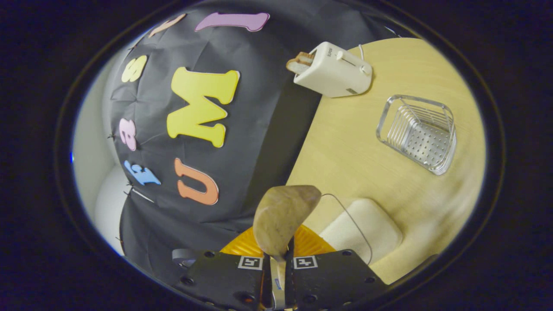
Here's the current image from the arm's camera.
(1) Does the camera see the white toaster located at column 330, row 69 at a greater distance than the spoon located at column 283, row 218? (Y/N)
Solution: Y
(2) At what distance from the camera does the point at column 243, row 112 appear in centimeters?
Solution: Maybe 51.5 cm.
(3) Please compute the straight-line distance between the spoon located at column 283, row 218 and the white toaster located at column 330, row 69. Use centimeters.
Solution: Approximately 35.6 cm.
